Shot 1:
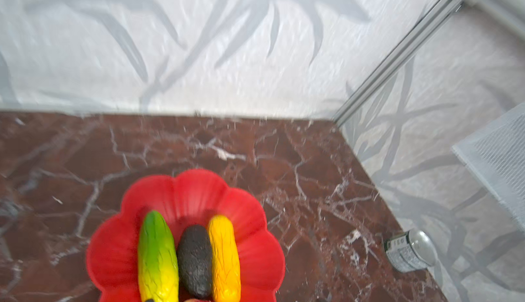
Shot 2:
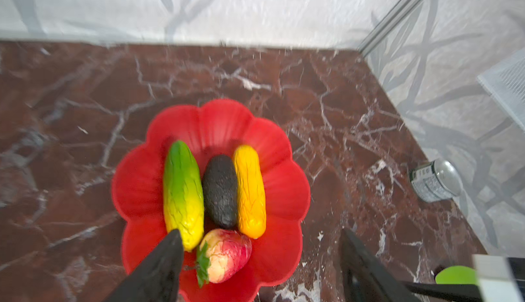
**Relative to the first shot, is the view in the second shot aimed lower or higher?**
lower

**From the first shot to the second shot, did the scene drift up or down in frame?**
up

